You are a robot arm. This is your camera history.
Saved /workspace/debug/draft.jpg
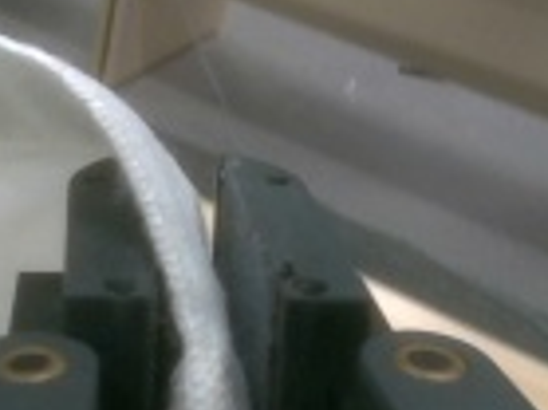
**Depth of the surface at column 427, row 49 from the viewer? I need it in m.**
1.71

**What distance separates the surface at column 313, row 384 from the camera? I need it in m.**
0.08

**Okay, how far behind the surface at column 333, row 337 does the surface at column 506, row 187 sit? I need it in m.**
1.98

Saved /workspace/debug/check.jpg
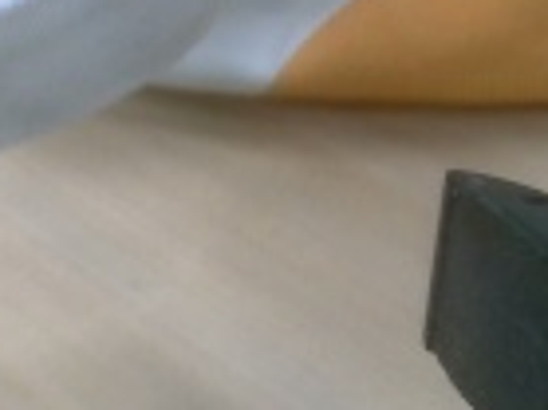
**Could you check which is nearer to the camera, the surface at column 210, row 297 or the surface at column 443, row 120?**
surface at column 210, row 297

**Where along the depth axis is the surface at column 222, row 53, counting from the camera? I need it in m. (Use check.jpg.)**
0.16

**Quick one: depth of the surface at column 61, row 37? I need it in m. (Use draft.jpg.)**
2.15

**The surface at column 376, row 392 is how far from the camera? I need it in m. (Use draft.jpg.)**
0.07

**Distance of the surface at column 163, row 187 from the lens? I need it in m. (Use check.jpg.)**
0.17

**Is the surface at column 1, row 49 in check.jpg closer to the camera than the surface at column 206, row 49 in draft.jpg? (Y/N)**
Y

